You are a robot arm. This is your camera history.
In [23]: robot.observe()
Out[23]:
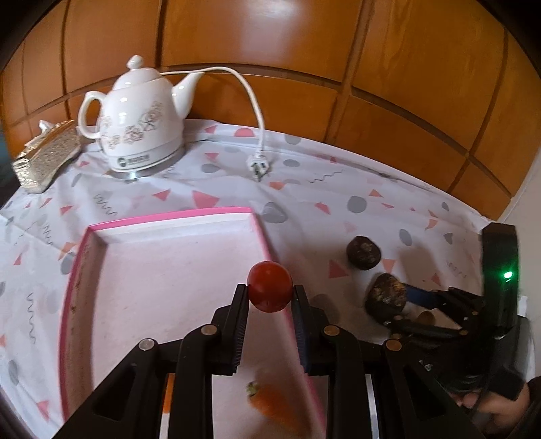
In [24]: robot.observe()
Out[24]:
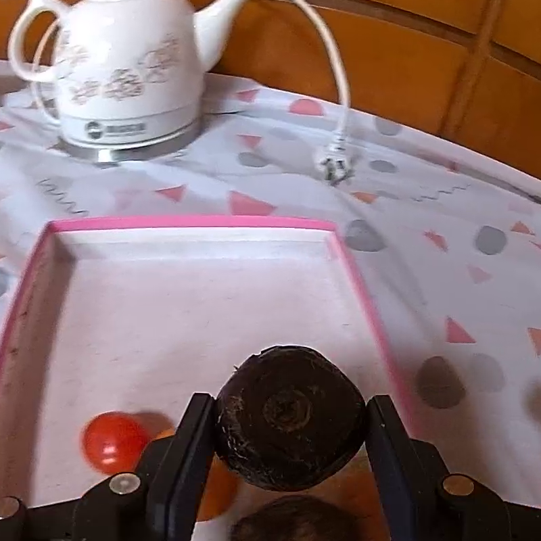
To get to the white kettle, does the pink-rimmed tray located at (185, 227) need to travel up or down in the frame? Up
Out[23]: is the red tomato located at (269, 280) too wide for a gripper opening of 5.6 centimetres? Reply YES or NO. NO
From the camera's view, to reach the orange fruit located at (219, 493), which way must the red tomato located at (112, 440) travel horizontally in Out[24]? Right
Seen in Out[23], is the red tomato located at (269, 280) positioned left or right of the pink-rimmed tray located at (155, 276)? Right
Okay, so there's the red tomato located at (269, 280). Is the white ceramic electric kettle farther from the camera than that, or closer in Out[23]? Farther
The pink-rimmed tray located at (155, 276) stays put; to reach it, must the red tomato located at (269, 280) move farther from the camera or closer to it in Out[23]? Farther
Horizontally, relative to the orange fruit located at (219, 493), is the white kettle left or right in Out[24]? Left
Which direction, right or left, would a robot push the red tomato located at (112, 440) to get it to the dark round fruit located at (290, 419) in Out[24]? Right
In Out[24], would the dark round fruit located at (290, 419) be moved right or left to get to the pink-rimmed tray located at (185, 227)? Left
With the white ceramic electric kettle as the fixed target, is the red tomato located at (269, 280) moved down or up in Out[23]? Up
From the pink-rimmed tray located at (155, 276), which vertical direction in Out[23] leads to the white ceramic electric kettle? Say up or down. Up
